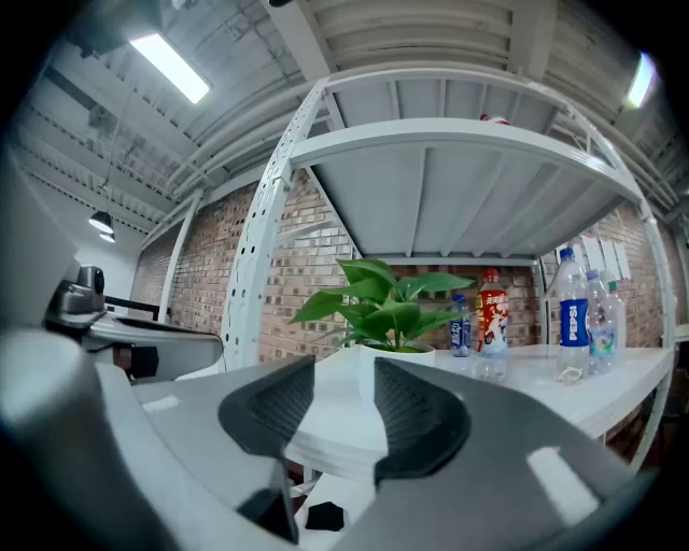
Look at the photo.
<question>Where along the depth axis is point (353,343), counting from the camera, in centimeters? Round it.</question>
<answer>roughly 68 centimeters</answer>
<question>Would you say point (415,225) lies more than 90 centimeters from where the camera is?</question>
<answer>no</answer>
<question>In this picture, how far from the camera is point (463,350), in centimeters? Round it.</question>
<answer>roughly 42 centimeters</answer>
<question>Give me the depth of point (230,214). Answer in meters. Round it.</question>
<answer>roughly 1.33 meters</answer>
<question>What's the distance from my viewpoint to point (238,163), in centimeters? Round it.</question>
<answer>roughly 170 centimeters</answer>
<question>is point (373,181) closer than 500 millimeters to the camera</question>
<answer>yes</answer>
